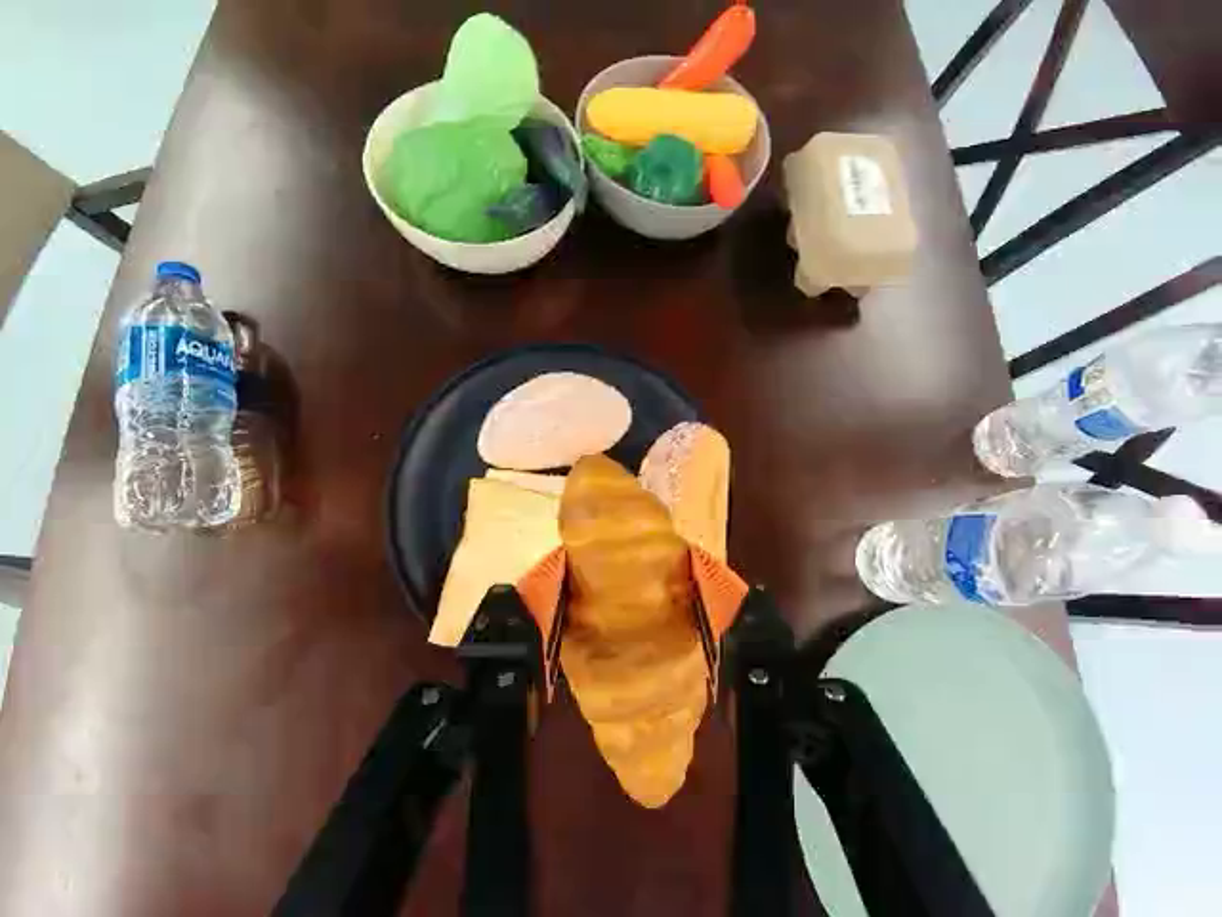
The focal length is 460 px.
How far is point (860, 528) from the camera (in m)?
0.378
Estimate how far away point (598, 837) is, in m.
0.299
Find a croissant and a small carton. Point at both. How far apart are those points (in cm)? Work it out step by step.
Croissant: pixel (638, 661), depth ~ 16.9 cm
Small carton: pixel (852, 209), depth ~ 37.8 cm
Difference across the image ~ 34.6 cm
Depth difference = 37.8 - 16.9 = 20.9 cm
Distance = sqrt(difference across the image**2 + depth difference**2) = sqrt(34.6**2 + 20.9**2) = 40.4 cm
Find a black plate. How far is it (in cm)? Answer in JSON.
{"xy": [422, 490], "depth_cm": 33.5}
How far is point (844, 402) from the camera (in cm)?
40.6
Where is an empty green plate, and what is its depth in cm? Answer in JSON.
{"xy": [974, 765], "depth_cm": 33.6}
